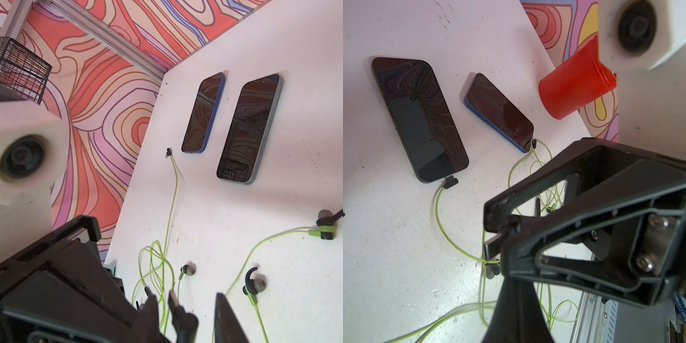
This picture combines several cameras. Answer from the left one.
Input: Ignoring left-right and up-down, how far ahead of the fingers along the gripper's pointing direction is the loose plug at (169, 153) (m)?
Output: ~0.418m
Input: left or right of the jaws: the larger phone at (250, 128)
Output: right
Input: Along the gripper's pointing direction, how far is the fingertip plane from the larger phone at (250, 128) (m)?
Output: ~0.260m
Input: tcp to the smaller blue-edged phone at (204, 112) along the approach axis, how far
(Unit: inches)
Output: ~15.2in
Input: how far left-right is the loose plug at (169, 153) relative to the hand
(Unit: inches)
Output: left by 1.8in
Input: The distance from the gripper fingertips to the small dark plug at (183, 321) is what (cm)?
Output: ~0.5cm
